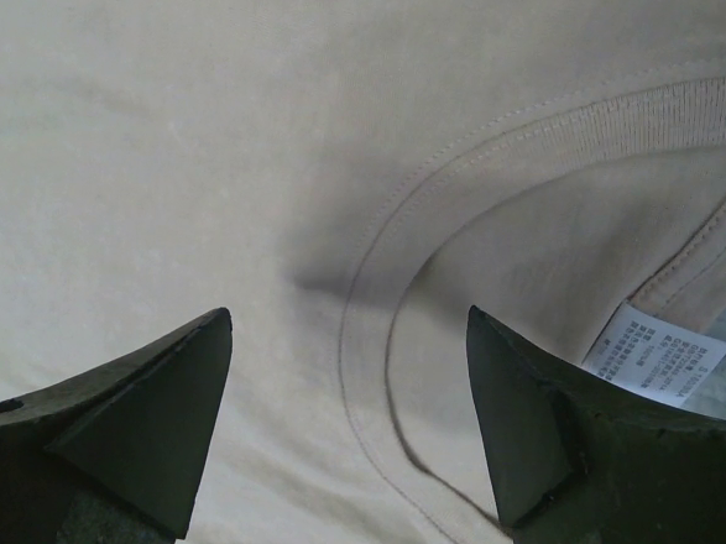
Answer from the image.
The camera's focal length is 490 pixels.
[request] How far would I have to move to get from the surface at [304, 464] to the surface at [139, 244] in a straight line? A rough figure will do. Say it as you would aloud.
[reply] twelve centimetres
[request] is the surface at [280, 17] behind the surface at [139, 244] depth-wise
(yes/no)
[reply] no
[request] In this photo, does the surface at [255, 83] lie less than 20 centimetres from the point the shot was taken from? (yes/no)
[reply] yes
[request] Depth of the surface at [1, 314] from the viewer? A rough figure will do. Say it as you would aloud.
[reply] twenty-three centimetres
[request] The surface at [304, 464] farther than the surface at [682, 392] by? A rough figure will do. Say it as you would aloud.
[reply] six centimetres
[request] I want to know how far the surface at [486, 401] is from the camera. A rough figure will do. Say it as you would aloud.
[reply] twelve centimetres
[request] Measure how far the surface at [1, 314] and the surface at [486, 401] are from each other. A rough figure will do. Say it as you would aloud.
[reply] twenty-three centimetres
